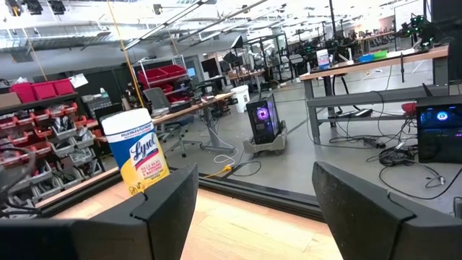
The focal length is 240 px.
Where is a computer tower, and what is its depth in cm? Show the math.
Position in the image: (262, 110)
Endpoints: (259, 100), (269, 142)
Apparent size = √((269 − 259)² + (142 − 100)²) = 43 px
Real size ≈ 47.9 cm
Distance from the camera = focal length × real size ÷ apparent size = 240 × 47.9 ÷ 43 = 267.3 cm
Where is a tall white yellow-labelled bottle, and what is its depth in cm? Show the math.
Position in the image: (128, 127)
Endpoints: (115, 158), (157, 141)
Apparent size = √((157 − 115)² + (158 − 141)²) = 45 px
Real size ≈ 9.7 cm
Distance from the camera = focal length × real size ÷ apparent size = 240 × 9.7 ÷ 45 = 51.7 cm
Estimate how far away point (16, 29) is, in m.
3.66
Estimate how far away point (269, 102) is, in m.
2.56
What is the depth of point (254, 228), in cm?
37.4
